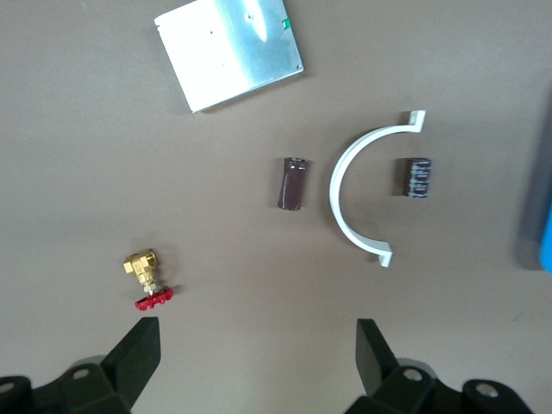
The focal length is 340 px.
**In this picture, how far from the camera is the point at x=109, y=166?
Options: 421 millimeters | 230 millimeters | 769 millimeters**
421 millimeters

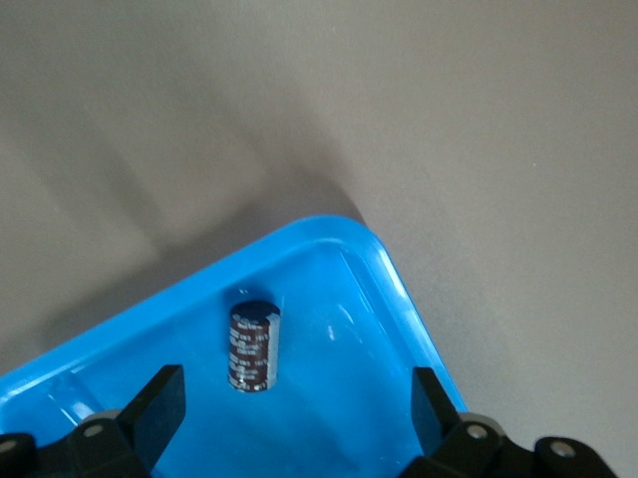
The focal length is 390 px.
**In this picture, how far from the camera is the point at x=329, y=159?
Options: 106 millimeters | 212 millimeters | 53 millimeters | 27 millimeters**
212 millimeters

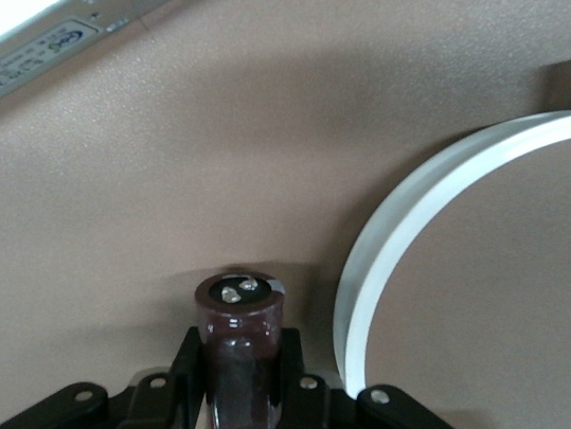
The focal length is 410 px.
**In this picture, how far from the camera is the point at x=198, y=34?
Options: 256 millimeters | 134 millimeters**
134 millimeters

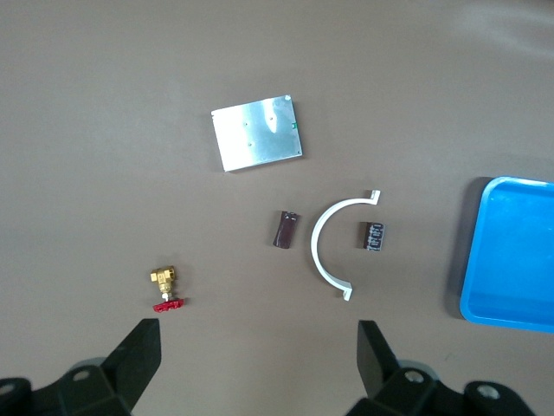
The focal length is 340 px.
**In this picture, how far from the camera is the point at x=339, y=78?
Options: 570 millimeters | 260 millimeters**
570 millimeters

